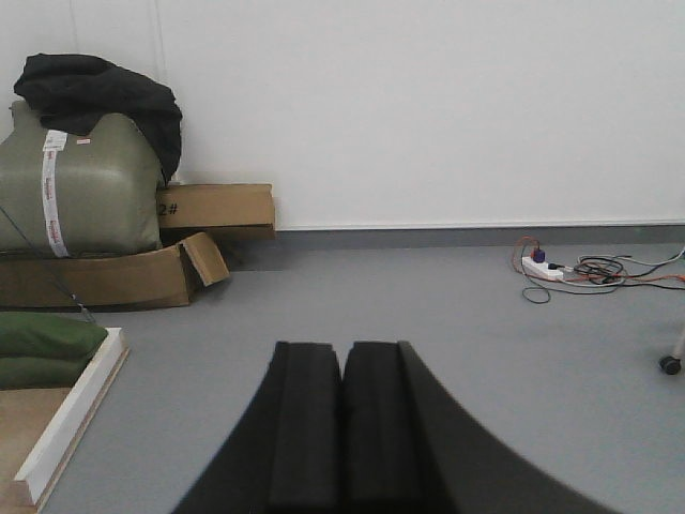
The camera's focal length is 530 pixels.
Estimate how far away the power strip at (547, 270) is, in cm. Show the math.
Real size ≈ 17.7 cm
Endpoints: (522, 264), (563, 275)
Apparent size = √((563 - 522)² + (275 - 264)²) = 42 px
Distance from the camera = focal length · real size / apparent size = 530 · 17.7 / 42 = 223.4 cm
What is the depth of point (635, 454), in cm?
135.1
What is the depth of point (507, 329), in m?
1.91
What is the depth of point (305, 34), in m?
2.24
